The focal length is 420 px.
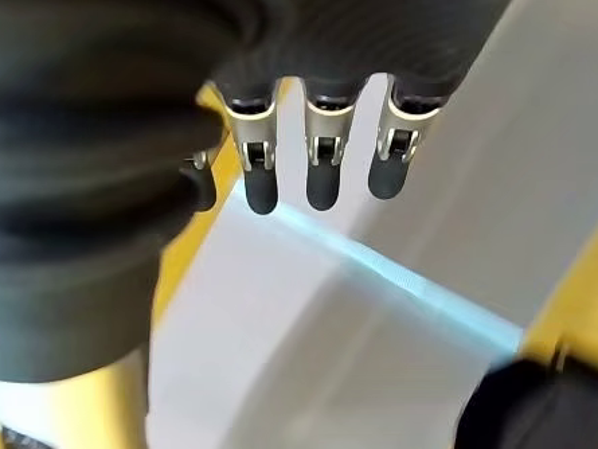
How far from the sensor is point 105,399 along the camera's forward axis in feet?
0.251

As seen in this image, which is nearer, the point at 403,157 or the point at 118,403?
the point at 118,403

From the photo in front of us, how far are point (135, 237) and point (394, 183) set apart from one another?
125 mm

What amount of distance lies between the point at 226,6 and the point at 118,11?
0.014m

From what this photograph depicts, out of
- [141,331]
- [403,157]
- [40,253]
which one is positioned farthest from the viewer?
[403,157]

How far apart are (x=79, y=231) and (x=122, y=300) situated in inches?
0.60

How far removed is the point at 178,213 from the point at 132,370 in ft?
0.110

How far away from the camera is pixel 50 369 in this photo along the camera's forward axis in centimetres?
6.9

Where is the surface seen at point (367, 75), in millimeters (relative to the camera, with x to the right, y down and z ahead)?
(13, -29, 87)

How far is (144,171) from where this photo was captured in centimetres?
6.3

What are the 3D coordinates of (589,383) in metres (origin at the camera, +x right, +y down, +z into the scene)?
(0.142, 0.078, 0.200)

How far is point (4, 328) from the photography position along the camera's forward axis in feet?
0.208

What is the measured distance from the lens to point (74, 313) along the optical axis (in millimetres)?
65

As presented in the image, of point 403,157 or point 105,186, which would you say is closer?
point 105,186

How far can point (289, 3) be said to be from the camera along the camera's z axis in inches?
2.55

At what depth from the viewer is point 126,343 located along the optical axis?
76 millimetres

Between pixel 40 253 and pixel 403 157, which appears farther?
pixel 403 157

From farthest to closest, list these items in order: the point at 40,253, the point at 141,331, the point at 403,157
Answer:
the point at 403,157, the point at 141,331, the point at 40,253

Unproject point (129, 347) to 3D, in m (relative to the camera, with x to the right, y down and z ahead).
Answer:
(-0.031, 0.023, 0.077)

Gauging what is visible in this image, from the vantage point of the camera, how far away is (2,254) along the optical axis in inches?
2.22

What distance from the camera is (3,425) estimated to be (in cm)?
7.4

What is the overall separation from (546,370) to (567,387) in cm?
1.3
